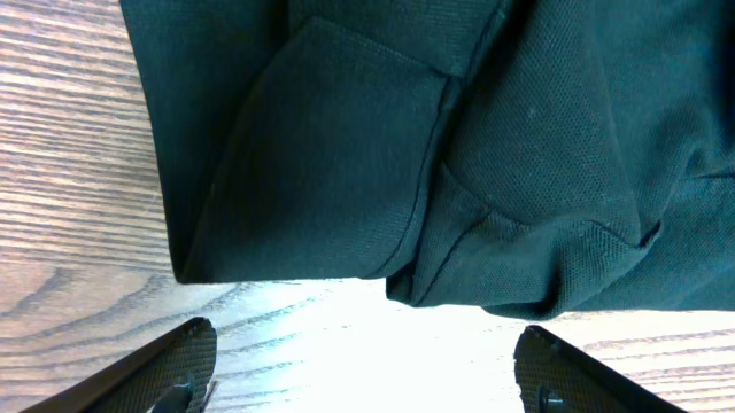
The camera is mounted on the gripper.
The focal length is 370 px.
[request] If the hand keeps moving straight where it points, how far until the fingertips are level with the fabric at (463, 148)?
[reply] Roughly 28 mm ahead of the tips.
[request] Compute the up-down displacement of the fabric from the gripper's pointing axis in the tool frame.
[reply] Jog 42 mm up.
[request] Tell me whether the fabric is left or right of the end effector.
[reply] It's right for the fabric.
